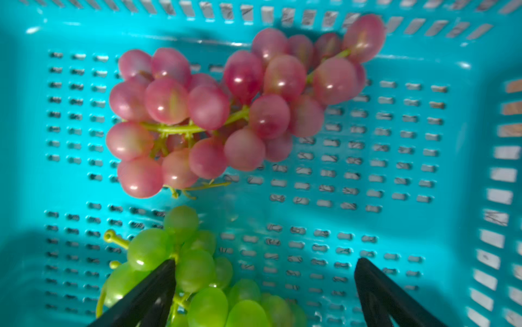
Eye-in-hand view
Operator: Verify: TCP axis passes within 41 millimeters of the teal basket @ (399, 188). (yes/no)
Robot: no
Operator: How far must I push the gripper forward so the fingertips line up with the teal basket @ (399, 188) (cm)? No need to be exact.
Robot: 4 centimeters
